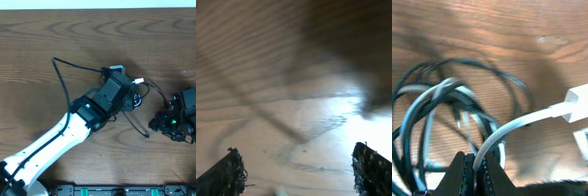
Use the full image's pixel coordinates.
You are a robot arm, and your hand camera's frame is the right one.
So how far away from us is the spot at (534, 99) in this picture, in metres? 0.323 m
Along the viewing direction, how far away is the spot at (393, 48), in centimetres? 21.1 cm
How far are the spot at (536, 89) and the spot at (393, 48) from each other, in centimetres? 23.9 cm
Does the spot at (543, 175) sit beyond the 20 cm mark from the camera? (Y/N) Y
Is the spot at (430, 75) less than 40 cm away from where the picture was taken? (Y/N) Y
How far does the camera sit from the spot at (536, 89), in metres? 0.327 m
